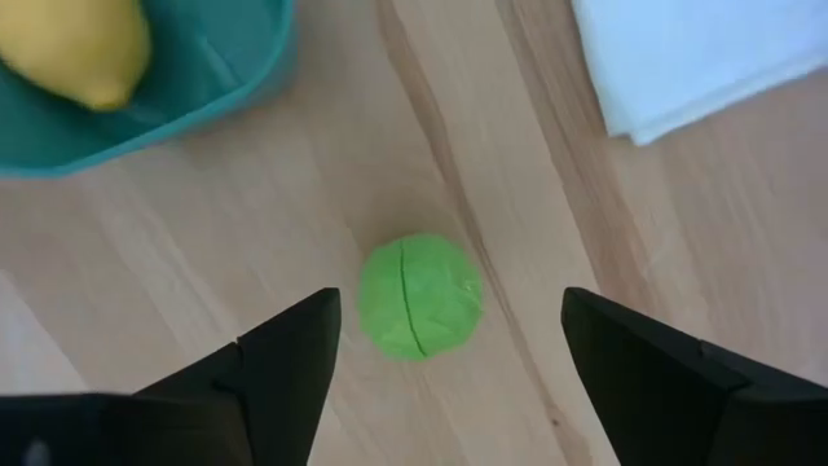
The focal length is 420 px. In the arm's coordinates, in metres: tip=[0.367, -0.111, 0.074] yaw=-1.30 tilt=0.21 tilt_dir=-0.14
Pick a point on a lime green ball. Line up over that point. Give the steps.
Lime green ball: pixel (421, 286)
Where the gripper would land: (434, 270)
Gap right in the image ≈ -0.005 m
Gap up in the image ≈ -0.006 m
Image right, in the arm's axes = (cos(yaw), sin(yaw)) = (cos(-1.30), sin(-1.30)) = (0.267, -0.964)
Image up, in the arm's axes = (-sin(yaw), cos(yaw)) = (0.964, 0.267)
Move = gap right × image right + gap up × image up = -0.005 × (0.267, -0.964) + (-0.006) × (0.964, 0.267) = (-0.007, 0.003) m
Goal = tip + move = (0.367, -0.111) + (-0.007, 0.003) = (0.360, -0.108) m
Distance to move = √((-0.007)² + 0.003²) = 0.008 m
Lined up before the move (within 0.02 m)? 0.008 < 0.02, so yes
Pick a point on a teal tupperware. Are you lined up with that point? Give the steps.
Teal tupperware: pixel (223, 64)
Where the gripper would land: (434, 270)
Gap right in the image ≈ -0.081 m
Gap up in the image ≈ 0.079 m
Image right, in the arm's axes = (cos(yaw), sin(yaw)) = (cos(-1.30), sin(-1.30)) = (0.267, -0.964)
Image up, in the arm's axes = (-sin(yaw), cos(yaw)) = (0.964, 0.267)
Move = gap right × image right + gap up × image up = -0.081 × (0.267, -0.964) + 0.079 × (0.964, 0.267) = (0.055, 0.099) m
Goal = tip + move = (0.367, -0.111) + (0.055, 0.099) = (0.422, -0.012) m
Distance to move = √(0.055² + 0.099²) = 0.113 m
Lined up (within 0.02 m)? 0.113 ≥ 0.02, so no
